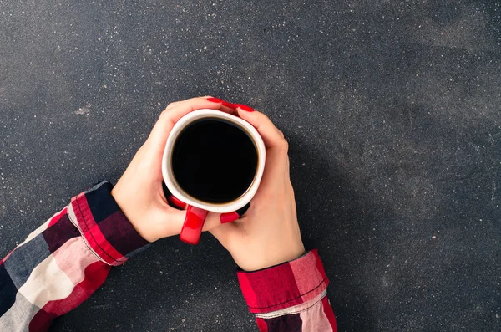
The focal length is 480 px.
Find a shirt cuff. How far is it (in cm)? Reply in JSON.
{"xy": [284, 284], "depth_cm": 50.2}
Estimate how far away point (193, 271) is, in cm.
59.0
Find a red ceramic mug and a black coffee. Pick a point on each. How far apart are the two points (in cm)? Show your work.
Red ceramic mug: at (192, 201), depth ≈ 39.8 cm
Black coffee: at (214, 160), depth ≈ 43.4 cm
Difference across the image ≈ 3.7 cm
Depth difference = 43.4 − 39.8 = 3.6 cm
Distance = √(difference across the image² + depth difference²) = √(3.7² + 3.6²) = 5.2 cm
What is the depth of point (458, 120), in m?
0.598
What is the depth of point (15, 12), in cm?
57.9
